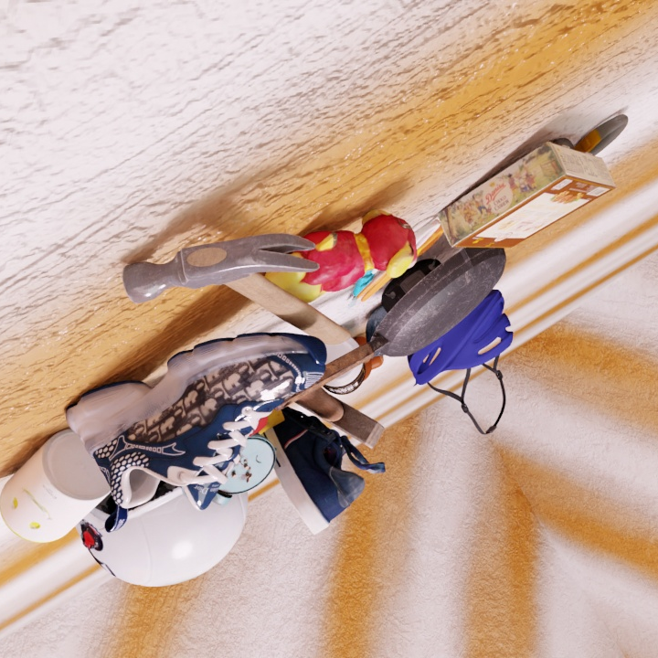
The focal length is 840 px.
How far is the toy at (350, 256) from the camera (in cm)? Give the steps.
Edges: (268, 280), (413, 231)
Physical size across the line of sight ≈ 13.3 cm
Apparent size = sqrt((413 - 268)^2 + (280 - 231)^2) = 153 px
Distance from the camera = focal length * physical size / apparent size = 840 * 13.3 / 153 = 73.0 cm
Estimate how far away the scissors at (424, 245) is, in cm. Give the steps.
Edges: (437, 220), (362, 302)
Physical size across the line of sight ≈ 11.8 cm
Apparent size = sqrt((437 - 362)^2 + (302 - 220)^2) = 111 px
Distance from the camera = focal length * physical size / apparent size = 840 * 11.8 / 111 = 89.3 cm
